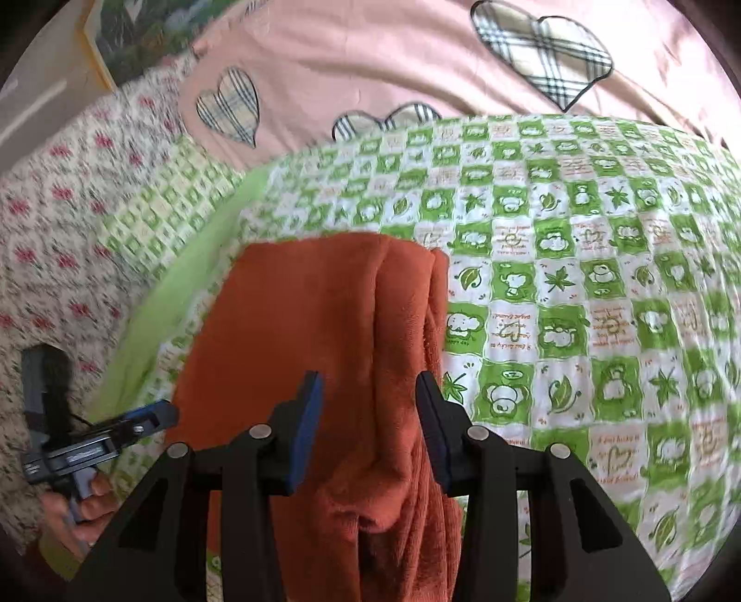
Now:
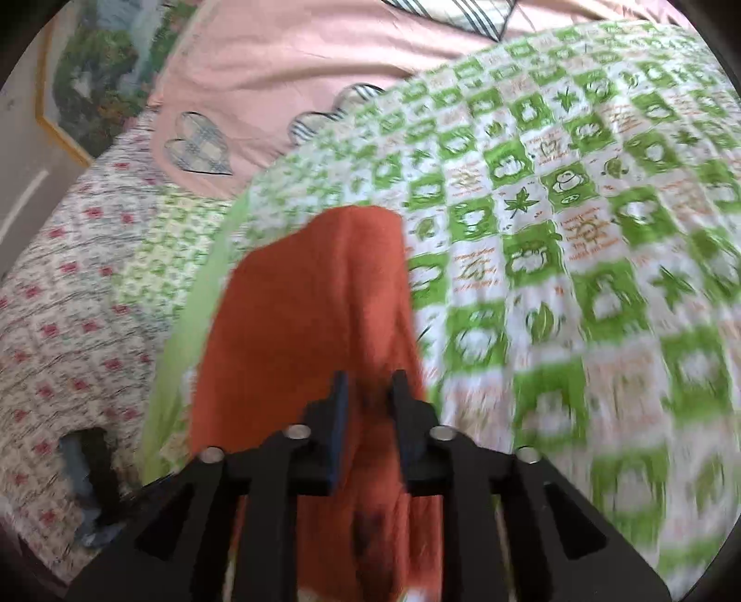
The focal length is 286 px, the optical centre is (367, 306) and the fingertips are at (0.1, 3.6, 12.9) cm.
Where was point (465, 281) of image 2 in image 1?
[501, 339]
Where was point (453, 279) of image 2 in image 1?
[491, 335]
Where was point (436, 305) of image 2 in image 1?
[473, 355]
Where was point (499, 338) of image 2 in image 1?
[524, 397]
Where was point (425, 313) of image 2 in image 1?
[462, 359]
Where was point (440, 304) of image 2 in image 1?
[477, 355]
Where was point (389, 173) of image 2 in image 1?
[438, 207]
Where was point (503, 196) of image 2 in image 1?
[544, 268]
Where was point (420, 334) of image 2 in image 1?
[456, 378]
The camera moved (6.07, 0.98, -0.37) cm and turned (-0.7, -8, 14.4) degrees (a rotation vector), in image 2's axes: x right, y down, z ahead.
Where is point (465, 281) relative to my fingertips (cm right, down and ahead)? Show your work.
In image 1: (501, 339)
Lens distortion: too large to triangulate
Estimated depth ≈ 17.6 cm
Right of the camera ≈ 6.3 cm
Down from the camera ≈ -1.6 cm
Offset = (right, down, depth) - fingertips = (6.3, -1.6, 17.6) - (0.1, 3.6, 12.9) = (6.2, -5.2, 4.7) cm
Is that point where the fingertips would close? no
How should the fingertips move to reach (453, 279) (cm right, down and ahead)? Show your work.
In image 1: (491, 335)
Lens distortion: too large to triangulate
Estimated depth ≈ 18.1 cm
Right of the camera ≈ 5.7 cm
Down from the camera ≈ -1.7 cm
Offset = (right, down, depth) - fingertips = (5.7, -1.7, 18.1) - (0.1, 3.6, 12.9) = (5.6, -5.3, 5.2) cm
Is that point where the fingertips would close? no
